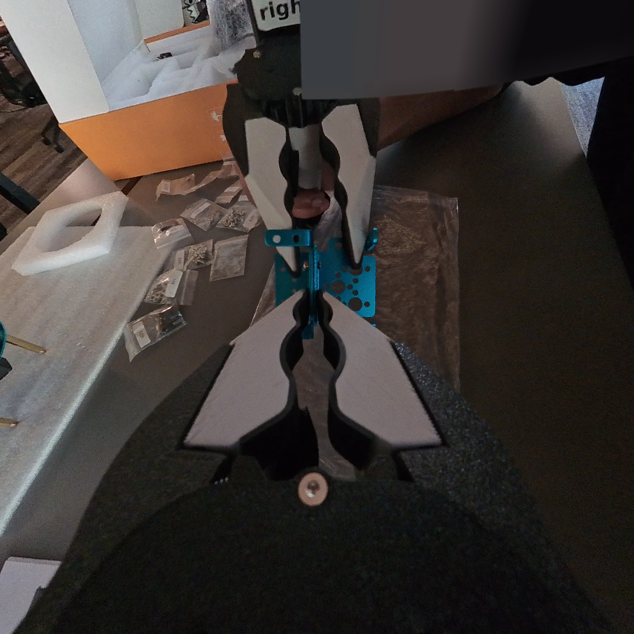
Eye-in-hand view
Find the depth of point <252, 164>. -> 154 millimetres
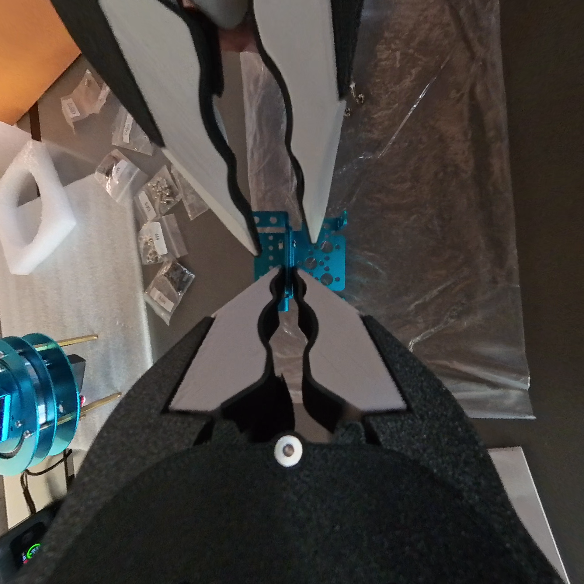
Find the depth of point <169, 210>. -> 238 millimetres
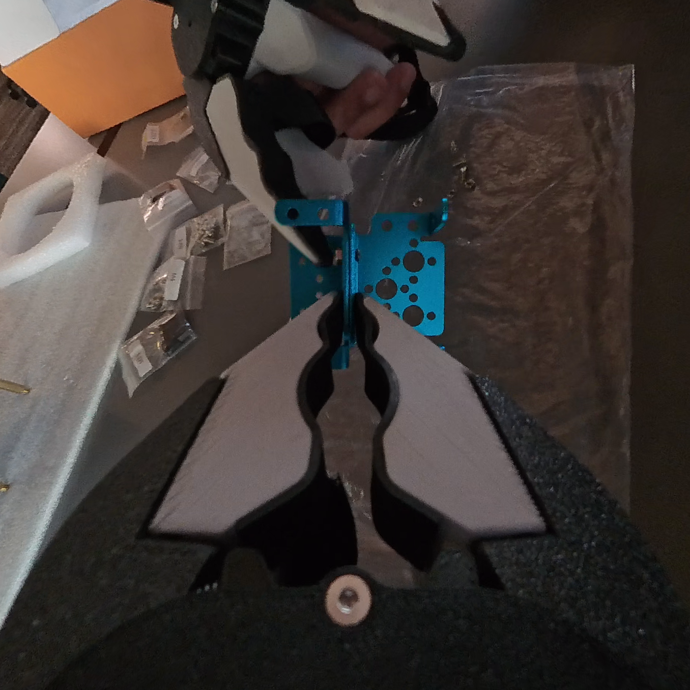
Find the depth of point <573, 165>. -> 213 millimetres
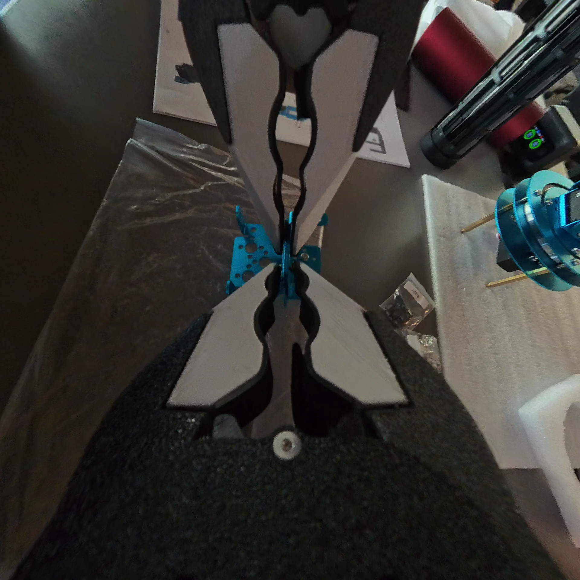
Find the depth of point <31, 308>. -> 149 millimetres
